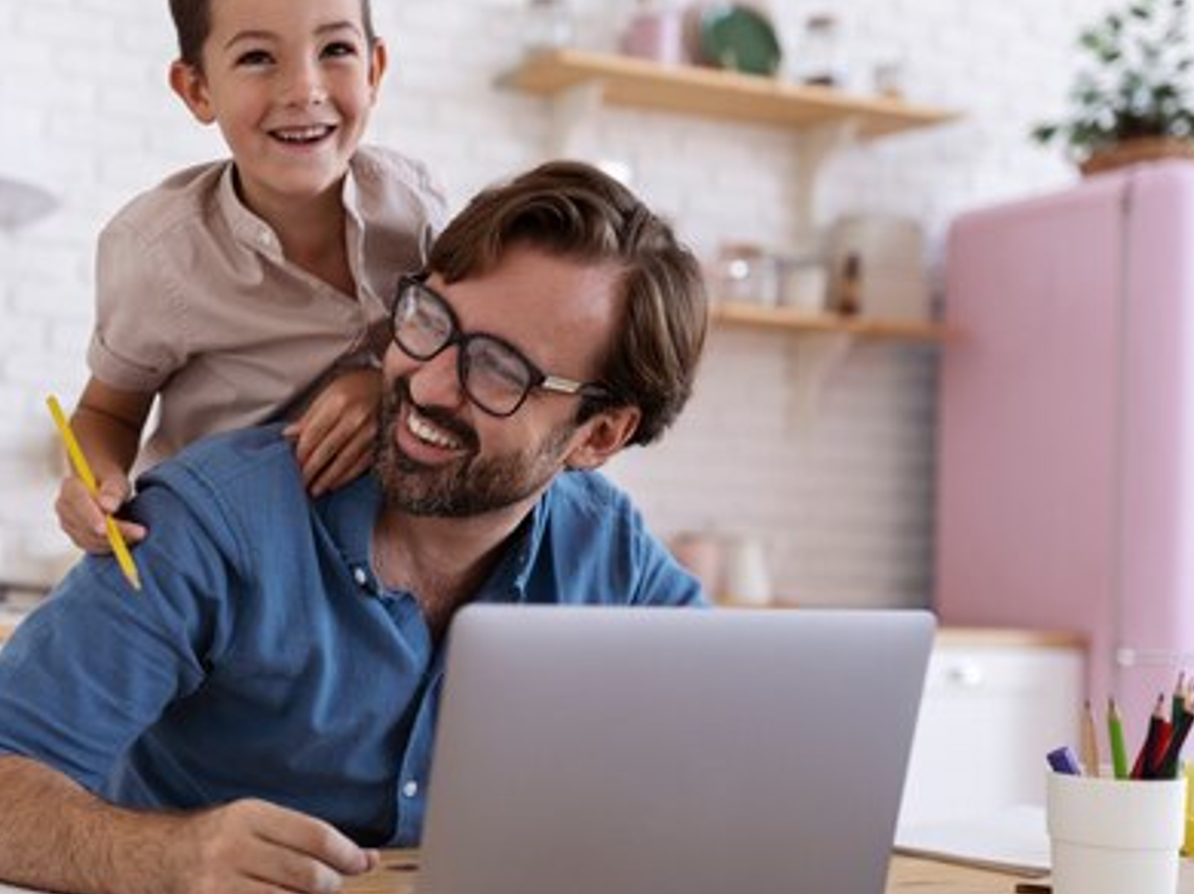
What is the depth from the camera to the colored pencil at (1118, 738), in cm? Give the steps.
Edges: (1111, 696), (1118, 780)
True size parallel to the image plane ≈ 5.8 cm
Size in pixels = √((1118 - 1111)² + (780 - 696)²) = 84 px
Focal length ≈ 1820 px
Depth = focal length × true size / size in pixels = 1820 × 5.8 / 84 = 125.7 cm
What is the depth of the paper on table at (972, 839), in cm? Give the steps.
Edges: (899, 824), (1048, 844)
True size parallel to the image plane ≈ 14.4 cm
Size in pixels = √((1048 - 899)² + (844 - 824)²) = 150 px
Depth = focal length × true size / size in pixels = 1820 × 14.4 / 150 = 174.7 cm
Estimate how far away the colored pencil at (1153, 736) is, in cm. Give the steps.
Edges: (1163, 693), (1135, 779)
True size parallel to the image plane ≈ 6.1 cm
Size in pixels = √((1163 - 1135)² + (779 - 693)²) = 90 px
Depth = focal length × true size / size in pixels = 1820 × 6.1 / 90 = 123.4 cm
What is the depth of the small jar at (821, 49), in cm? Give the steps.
Edges: (818, 12), (817, 86)
True size parallel to the image plane ≈ 18.0 cm
Size in pixels = √((818 - 817)² + (86 - 12)²) = 74 px
Depth = focal length × true size / size in pixels = 1820 × 18.0 / 74 = 442.7 cm
